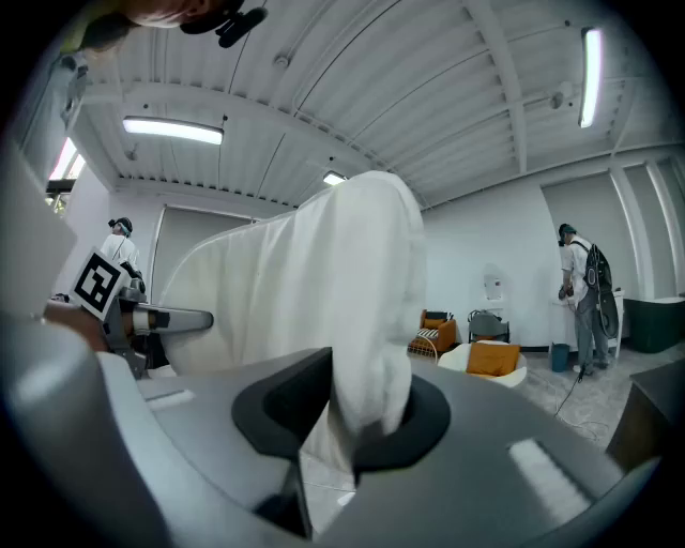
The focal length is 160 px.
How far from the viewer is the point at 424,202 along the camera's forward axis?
9.340ft

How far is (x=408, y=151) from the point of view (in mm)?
1796

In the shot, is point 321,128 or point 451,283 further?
point 451,283

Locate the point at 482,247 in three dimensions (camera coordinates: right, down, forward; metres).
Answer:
(2.244, -0.380, 2.184)

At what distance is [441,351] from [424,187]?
2773mm

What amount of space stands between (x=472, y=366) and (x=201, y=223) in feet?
15.672

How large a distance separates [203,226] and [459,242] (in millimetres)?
4862

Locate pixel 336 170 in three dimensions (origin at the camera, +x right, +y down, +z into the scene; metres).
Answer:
(-0.130, -1.492, 2.185)

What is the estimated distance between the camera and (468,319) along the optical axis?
5.769ft

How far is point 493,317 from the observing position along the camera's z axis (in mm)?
1359

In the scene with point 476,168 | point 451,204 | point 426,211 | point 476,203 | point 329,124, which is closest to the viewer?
point 329,124

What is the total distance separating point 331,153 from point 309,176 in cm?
69.2

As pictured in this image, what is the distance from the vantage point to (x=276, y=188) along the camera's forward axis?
255.3 cm

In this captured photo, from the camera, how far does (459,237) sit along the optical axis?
2494mm

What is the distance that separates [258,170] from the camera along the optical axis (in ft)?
6.701

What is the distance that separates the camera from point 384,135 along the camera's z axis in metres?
1.570

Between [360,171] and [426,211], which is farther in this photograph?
[426,211]

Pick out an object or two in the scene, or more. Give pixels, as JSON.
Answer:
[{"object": "cloth", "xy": [322, 290]}]
